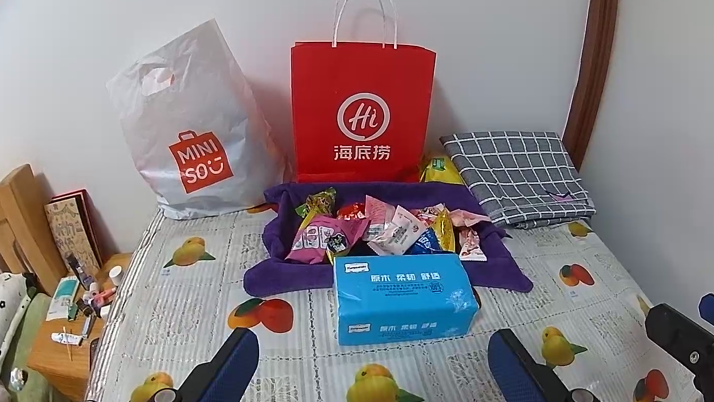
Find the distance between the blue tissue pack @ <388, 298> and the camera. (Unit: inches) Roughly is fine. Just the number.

13

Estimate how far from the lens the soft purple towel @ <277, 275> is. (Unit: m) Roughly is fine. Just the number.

0.37

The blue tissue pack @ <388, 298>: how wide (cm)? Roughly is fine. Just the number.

10

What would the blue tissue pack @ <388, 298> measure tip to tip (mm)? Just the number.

151

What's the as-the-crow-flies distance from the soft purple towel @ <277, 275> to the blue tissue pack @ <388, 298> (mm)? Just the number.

144

